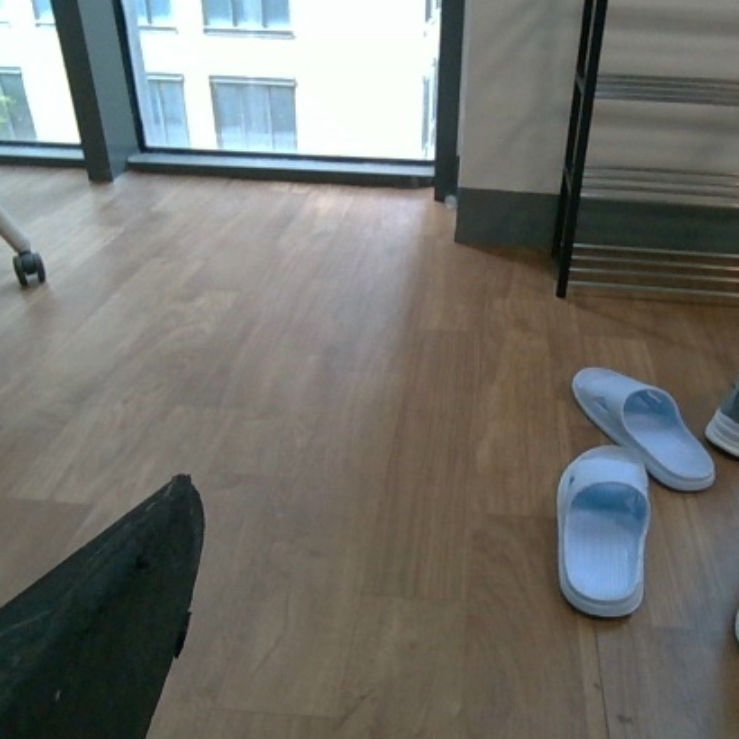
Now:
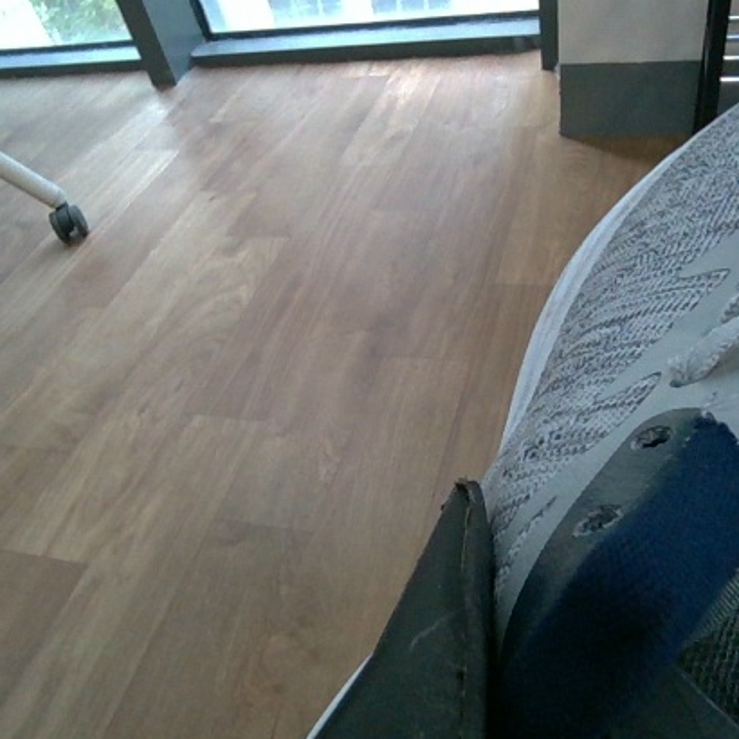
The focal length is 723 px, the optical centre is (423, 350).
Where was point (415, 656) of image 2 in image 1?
on the gripper
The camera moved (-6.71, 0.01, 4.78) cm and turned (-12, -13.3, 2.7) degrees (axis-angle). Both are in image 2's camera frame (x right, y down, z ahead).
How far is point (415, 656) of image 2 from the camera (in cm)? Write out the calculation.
In image 1: it moves with the camera, so can't triangulate
Depth ≈ 6.5 cm
